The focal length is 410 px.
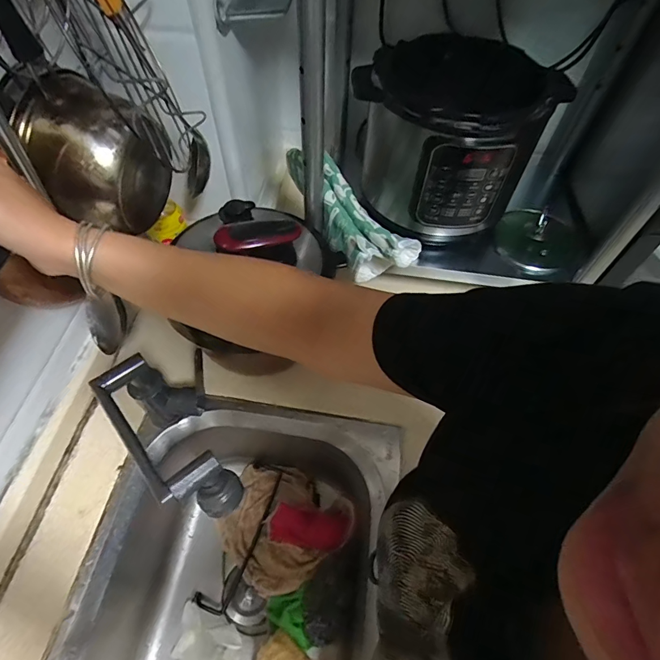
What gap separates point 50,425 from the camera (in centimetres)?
58.9

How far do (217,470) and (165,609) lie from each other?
0.424 metres

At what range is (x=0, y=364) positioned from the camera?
0.522m

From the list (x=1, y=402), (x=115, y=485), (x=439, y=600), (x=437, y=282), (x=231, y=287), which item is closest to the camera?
(x=439, y=600)

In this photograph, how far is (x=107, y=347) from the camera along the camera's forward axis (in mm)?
535

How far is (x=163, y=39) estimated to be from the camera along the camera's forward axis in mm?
495

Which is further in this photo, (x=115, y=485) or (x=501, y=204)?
(x=501, y=204)

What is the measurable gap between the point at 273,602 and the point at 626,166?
1.086 meters

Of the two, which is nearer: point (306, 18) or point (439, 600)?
point (439, 600)

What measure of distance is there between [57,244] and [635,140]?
964 millimetres

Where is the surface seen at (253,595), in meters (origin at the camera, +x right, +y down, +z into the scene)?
(-0.130, 0.451, 0.693)

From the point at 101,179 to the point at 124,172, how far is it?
2.3cm

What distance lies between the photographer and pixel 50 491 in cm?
57.5

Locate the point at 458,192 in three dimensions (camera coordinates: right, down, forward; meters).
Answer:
(0.194, -0.208, 0.617)

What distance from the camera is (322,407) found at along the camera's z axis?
649 millimetres

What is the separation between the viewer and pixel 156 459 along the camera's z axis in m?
0.608

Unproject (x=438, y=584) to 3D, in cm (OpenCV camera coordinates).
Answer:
(7.0, 16.5, 26.4)

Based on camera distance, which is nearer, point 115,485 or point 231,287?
point 231,287

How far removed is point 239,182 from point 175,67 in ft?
0.633

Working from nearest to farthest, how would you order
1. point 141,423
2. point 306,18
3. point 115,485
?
1. point 306,18
2. point 115,485
3. point 141,423

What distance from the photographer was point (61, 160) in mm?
381

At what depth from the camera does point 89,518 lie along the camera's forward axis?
0.559 m

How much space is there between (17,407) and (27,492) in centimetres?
11.6
